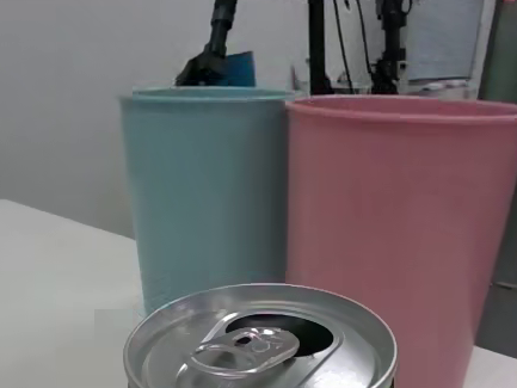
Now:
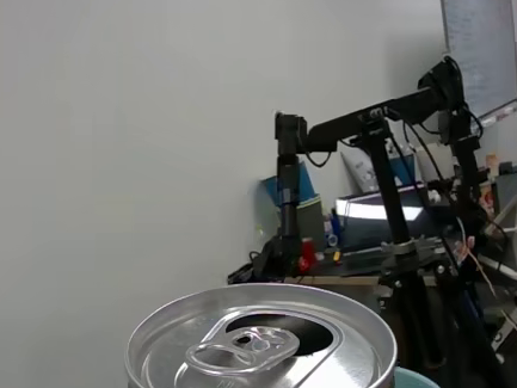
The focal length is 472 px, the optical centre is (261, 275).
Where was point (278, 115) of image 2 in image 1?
out of view
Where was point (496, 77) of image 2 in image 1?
[454, 46]
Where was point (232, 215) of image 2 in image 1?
[170, 85]
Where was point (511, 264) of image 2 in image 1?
hidden
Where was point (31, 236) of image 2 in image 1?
out of view
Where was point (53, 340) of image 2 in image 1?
out of view
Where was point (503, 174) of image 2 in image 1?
hidden
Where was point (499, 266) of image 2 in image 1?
hidden
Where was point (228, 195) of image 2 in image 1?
[170, 63]
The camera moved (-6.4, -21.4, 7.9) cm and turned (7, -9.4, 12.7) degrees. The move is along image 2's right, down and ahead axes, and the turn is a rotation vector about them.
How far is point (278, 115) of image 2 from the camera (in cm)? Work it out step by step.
In image 1: out of view, so can't triangulate
Depth by eye ≈ 82.8 cm
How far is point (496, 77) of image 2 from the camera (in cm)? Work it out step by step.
In image 1: (454, 46)
Lens distortion: small
Without the rotation = (454, 46) rotated by (-7, 9.4, -12.7) degrees = (485, 54)
Disparity in y = 54 − 77 = -23 px
Pixels from centre = 54 − 275 = -221 px
Depth = (focal length × move down − pixels from centre × move ahead) ÷ disparity = (472 × (-21.4) − (-221) × 7.9) ÷ (-23) = (-10100.8 − (-1745.9)) ÷ (-23) = -8354.9 ÷ (-23) = 363.3 cm
